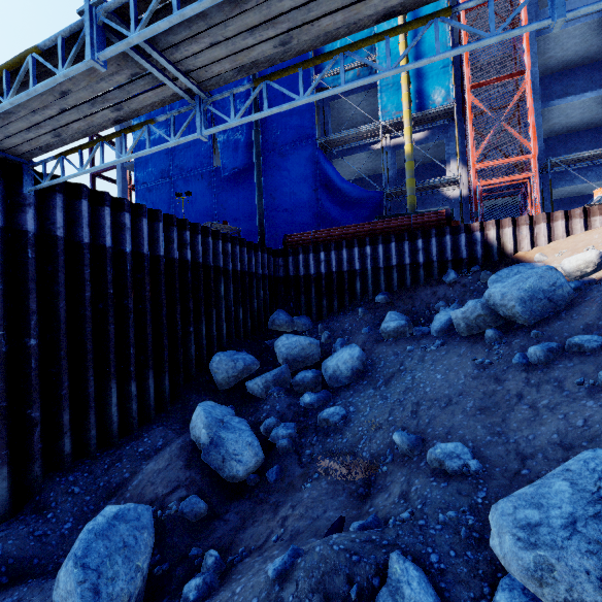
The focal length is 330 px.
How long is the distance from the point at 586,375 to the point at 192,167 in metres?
26.3

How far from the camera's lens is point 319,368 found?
34.6 feet

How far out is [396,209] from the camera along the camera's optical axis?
815 inches

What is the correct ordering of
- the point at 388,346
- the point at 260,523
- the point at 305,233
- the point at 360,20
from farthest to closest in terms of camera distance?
1. the point at 305,233
2. the point at 388,346
3. the point at 260,523
4. the point at 360,20

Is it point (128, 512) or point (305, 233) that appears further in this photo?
point (305, 233)

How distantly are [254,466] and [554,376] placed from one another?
5434 millimetres

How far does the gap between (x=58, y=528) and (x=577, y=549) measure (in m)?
7.04

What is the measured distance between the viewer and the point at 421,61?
3.38 meters

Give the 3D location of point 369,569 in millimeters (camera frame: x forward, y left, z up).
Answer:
(3144, -673, -2621)

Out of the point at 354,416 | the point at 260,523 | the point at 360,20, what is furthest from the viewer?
the point at 354,416

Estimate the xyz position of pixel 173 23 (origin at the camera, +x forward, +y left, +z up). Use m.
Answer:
(2.86, 1.06, 2.33)

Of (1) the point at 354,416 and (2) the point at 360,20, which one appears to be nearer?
(2) the point at 360,20

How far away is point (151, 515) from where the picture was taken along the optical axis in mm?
4802

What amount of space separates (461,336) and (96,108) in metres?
8.49

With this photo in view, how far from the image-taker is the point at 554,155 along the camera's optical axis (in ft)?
67.5

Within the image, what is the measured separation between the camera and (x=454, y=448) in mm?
4438

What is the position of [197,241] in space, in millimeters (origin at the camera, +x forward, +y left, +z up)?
(10323, 3172, 1816)

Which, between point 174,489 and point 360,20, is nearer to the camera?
point 360,20

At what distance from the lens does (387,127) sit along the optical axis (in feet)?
65.3

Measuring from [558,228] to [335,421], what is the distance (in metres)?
9.97

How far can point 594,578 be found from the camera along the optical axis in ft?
6.68

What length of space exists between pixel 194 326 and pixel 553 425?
8844 millimetres

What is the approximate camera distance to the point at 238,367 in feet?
31.4
